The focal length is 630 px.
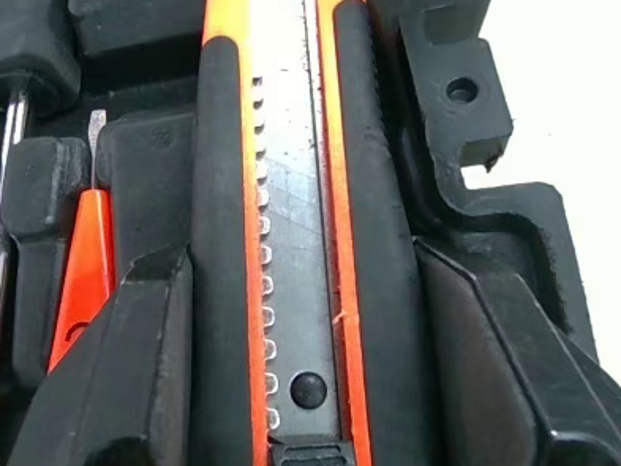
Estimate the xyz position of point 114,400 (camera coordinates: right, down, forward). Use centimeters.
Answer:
(-1.9, 1.6, 5.9)

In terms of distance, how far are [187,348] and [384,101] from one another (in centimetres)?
5.8

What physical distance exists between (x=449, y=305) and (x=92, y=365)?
44 millimetres

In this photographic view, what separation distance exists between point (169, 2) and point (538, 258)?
0.288 ft

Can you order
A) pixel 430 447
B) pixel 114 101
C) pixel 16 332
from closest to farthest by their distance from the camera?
1. pixel 430 447
2. pixel 16 332
3. pixel 114 101

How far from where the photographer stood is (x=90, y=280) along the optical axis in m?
0.11

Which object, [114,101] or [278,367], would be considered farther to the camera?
[114,101]

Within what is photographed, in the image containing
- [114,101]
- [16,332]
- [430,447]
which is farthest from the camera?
[114,101]

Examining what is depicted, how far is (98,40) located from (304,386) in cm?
8.8

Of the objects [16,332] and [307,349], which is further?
[16,332]

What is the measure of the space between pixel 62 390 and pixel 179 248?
0.03 m

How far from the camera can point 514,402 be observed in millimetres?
64

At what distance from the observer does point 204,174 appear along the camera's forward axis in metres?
0.09

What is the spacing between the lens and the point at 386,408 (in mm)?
81

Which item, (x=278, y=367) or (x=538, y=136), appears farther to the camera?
(x=538, y=136)

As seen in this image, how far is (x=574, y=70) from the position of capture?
133 millimetres

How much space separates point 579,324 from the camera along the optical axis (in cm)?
9.3

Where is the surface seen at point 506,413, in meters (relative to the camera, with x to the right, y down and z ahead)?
(0.020, 0.018, 0.065)

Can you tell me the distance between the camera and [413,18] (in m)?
0.11

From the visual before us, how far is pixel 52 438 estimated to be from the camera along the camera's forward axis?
5.6 centimetres

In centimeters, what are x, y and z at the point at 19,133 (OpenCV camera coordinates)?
(-6.0, -2.1, 12.4)

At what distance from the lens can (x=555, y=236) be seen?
0.10 metres

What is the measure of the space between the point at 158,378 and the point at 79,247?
0.06m
